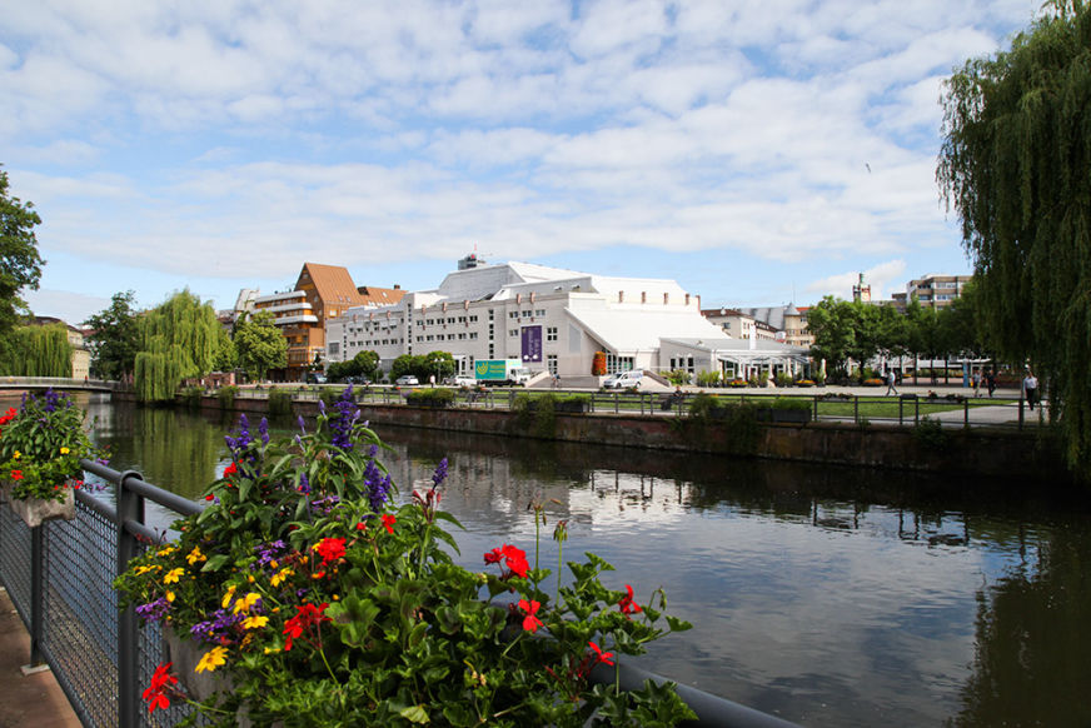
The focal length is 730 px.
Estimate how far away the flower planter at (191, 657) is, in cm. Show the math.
Opposite edges: (164, 626), (226, 692)
Real span ≈ 25.1 cm
Span in the image = √((226 - 164)² + (692 - 626)²) = 91 px
Distance from the camera = focal length × real span / span in the image = 730 × 25.1 / 91 = 201.4 cm
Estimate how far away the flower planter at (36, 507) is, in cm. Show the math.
Opposite edges: (7, 502), (74, 497)
Real span ≈ 37.0 cm
Span in the image = √((74 - 7)² + (502 - 497)²) = 67 px
Distance from the camera = focal length × real span / span in the image = 730 × 37.0 / 67 = 403.1 cm
